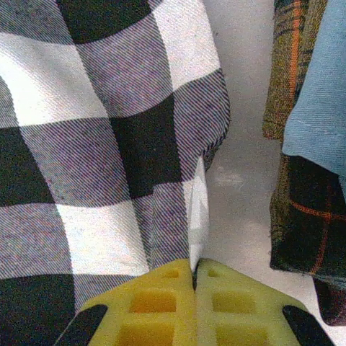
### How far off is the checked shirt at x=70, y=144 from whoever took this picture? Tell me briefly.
The depth is 120 mm.

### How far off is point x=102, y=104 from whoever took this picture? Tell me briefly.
The depth is 123 mm.

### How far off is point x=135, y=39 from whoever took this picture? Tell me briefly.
The depth is 117 mm.

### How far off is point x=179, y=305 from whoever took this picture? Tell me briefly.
The depth is 64 mm.

